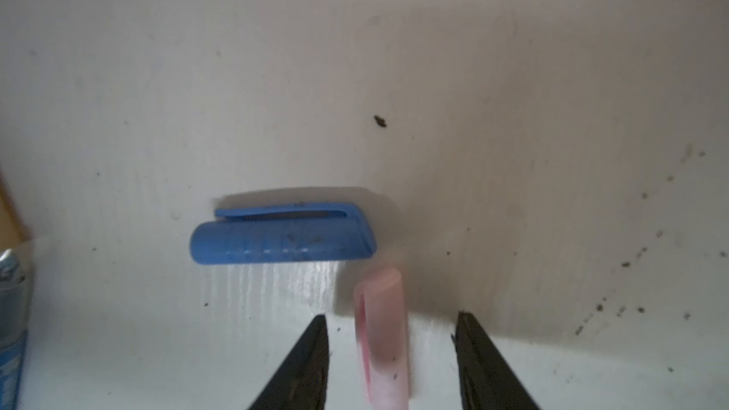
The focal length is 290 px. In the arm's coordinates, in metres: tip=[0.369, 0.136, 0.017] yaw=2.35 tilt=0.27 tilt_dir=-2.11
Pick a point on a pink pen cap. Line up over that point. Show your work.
Pink pen cap: at (378, 291)
Going straight down, the gripper lands at: (389, 331)
Gap right in the image ≈ -0.003 m
Gap up in the image ≈ 0.014 m
Image right, in the arm's axes = (cos(yaw), sin(yaw)) = (cos(2.35), sin(2.35)) = (-0.703, 0.711)
Image up, in the arm's axes = (-sin(yaw), cos(yaw)) = (-0.711, -0.703)
Move = gap right × image right + gap up × image up = -0.003 × (-0.703, 0.711) + 0.014 × (-0.711, -0.703) = (-0.008, -0.012) m
Target = tip + move = (0.369, 0.136) + (-0.008, -0.012) = (0.361, 0.124) m
Length of the move = √((-0.008)² + (-0.012)²) = 0.014 m
Lined up before moving (within 0.02 m)? 0.014 < 0.02, so yes
